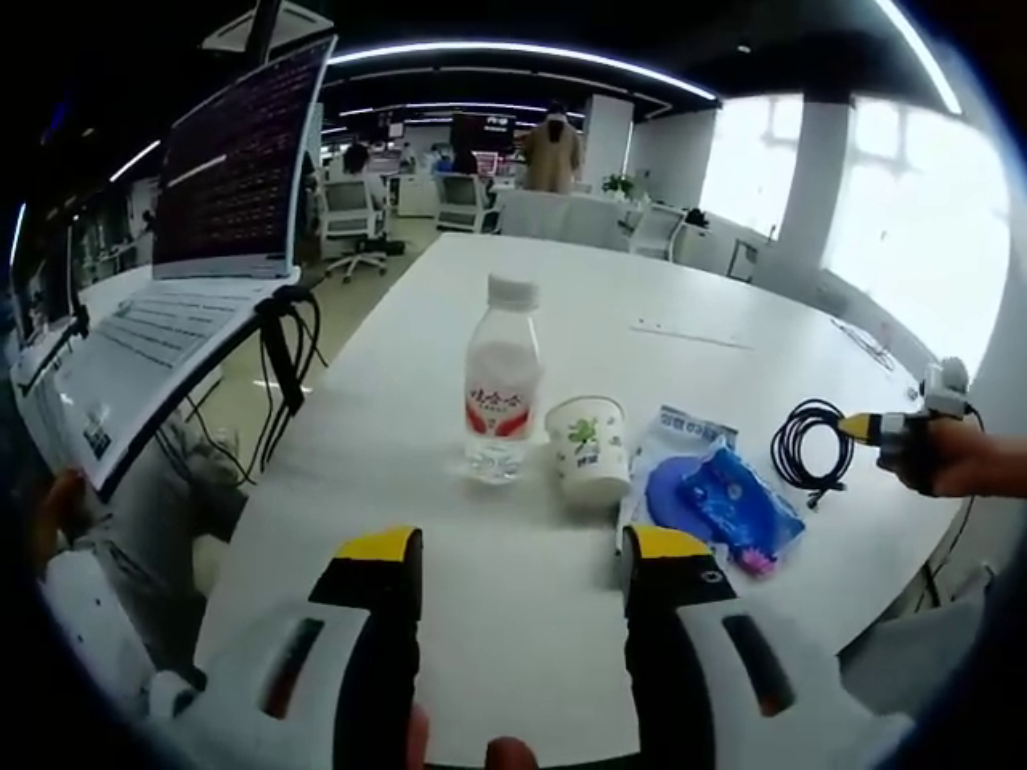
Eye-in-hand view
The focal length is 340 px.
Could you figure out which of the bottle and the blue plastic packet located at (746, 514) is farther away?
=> The blue plastic packet
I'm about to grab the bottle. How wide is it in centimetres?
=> 4.8 centimetres
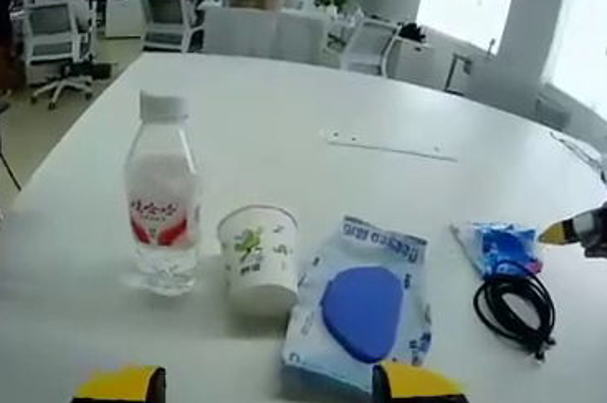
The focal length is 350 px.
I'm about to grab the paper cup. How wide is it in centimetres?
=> 5.7 centimetres
